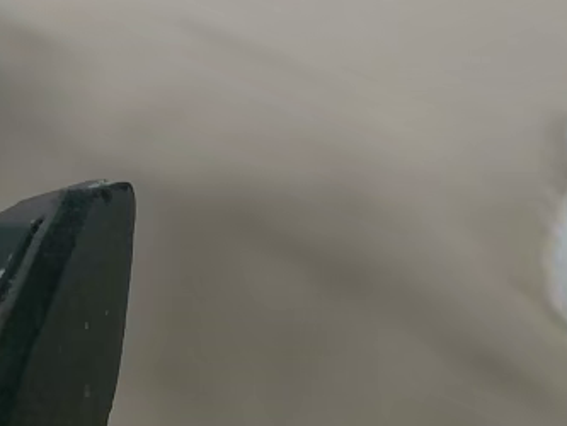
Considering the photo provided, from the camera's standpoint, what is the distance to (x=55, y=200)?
0.080 m

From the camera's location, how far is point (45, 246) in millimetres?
71

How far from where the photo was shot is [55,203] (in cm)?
7.9

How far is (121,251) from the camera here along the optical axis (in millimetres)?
95

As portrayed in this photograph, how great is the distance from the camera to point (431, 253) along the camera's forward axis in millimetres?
201

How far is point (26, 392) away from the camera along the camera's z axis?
61 millimetres

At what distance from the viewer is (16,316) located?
63 millimetres

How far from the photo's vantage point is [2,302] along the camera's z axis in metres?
0.064

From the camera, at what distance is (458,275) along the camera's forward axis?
0.194 metres
